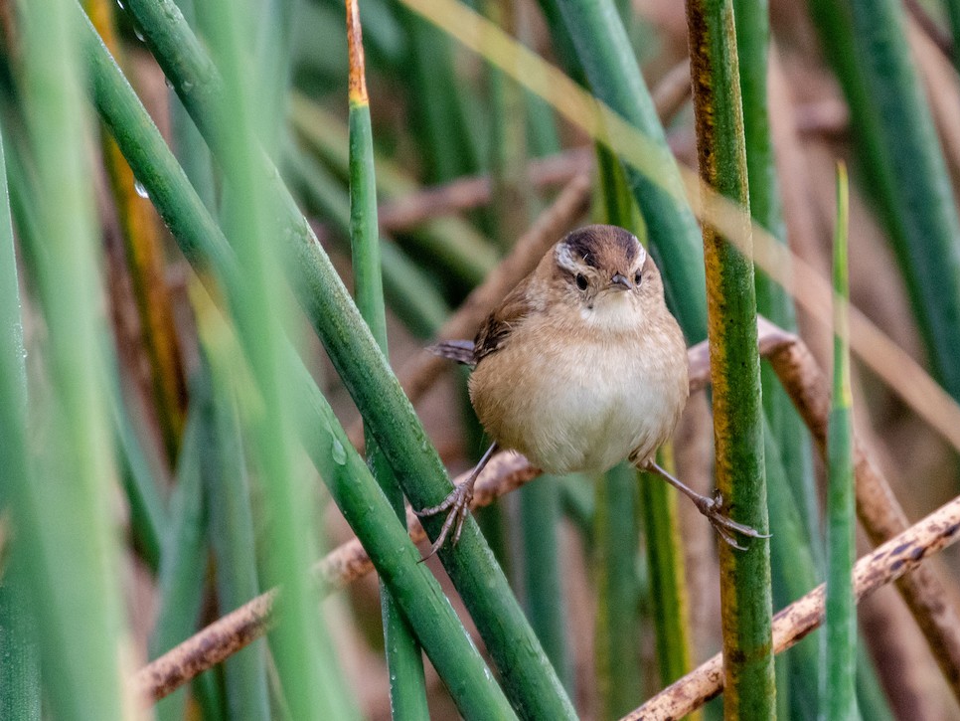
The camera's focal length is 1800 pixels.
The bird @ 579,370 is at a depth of 18.0 in.
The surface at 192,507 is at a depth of 17.2 in.
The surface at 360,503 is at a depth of 12.7 in.
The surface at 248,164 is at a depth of 10.4 in.
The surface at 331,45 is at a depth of 25.9 in.
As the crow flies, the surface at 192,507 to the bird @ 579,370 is 4.0 in.
